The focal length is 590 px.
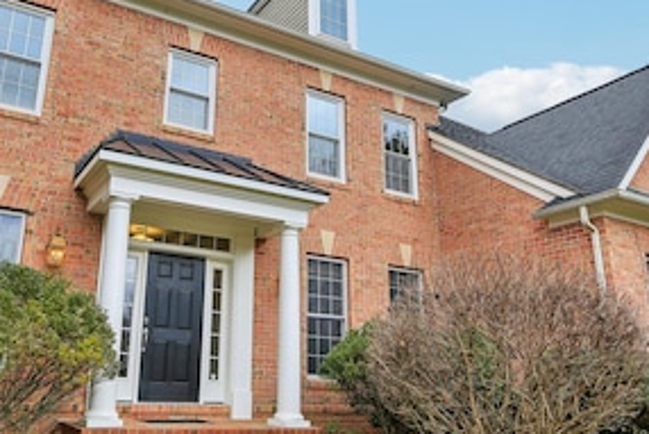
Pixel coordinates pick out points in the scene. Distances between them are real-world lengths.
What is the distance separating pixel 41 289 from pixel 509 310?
4283 millimetres

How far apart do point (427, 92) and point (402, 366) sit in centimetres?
719

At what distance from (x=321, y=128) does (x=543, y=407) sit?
626 centimetres

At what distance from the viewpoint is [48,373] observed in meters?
5.38

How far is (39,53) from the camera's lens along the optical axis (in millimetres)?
7618

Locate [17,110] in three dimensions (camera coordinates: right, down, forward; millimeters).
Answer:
(-3969, -1369, 7174)

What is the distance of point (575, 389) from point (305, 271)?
466 cm

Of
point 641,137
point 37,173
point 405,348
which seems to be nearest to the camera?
point 405,348

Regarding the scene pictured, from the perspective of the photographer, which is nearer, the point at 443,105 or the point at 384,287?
the point at 384,287

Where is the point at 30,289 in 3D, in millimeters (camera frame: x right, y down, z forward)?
(-2856, 700, 5433)

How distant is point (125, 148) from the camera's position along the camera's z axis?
6729 mm

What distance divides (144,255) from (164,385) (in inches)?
68.4

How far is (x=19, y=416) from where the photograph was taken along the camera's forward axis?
18.1ft

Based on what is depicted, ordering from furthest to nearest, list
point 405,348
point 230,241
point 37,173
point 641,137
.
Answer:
point 641,137
point 230,241
point 37,173
point 405,348

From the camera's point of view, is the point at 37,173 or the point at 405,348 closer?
the point at 405,348

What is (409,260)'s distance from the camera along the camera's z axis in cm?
1058

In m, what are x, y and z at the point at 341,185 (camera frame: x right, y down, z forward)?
(0.21, -0.54, 10.12)

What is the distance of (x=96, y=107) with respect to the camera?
785 cm

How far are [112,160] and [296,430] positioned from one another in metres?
3.91

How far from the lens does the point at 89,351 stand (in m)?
5.32

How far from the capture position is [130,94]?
824 centimetres

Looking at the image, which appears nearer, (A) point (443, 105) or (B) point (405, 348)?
(B) point (405, 348)

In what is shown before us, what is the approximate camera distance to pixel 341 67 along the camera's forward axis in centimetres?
1072
